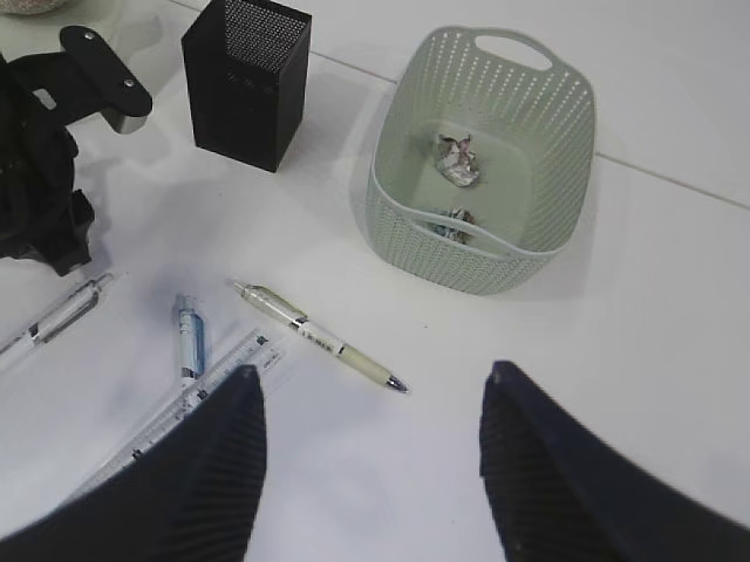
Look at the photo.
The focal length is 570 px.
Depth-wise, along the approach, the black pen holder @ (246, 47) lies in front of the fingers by 0.402 m.
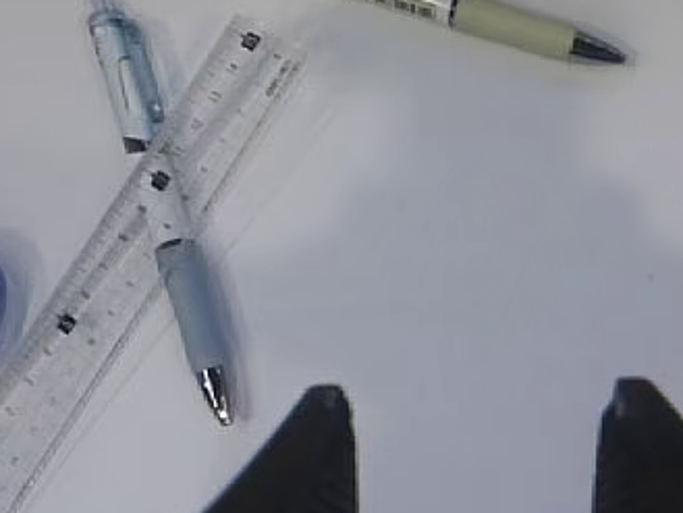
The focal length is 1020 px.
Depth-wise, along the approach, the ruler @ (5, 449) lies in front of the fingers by 0.146 m.
